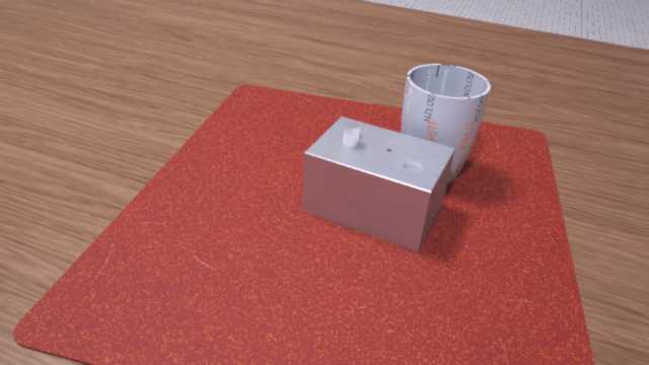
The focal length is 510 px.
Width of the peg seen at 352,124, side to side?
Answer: 1.2cm
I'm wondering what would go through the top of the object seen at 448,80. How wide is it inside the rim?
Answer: 6.6cm
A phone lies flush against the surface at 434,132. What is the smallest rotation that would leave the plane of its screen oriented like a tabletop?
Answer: 87°
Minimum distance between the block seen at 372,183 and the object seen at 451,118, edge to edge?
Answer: 1.4cm
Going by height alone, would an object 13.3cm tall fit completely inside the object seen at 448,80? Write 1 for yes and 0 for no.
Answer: 0
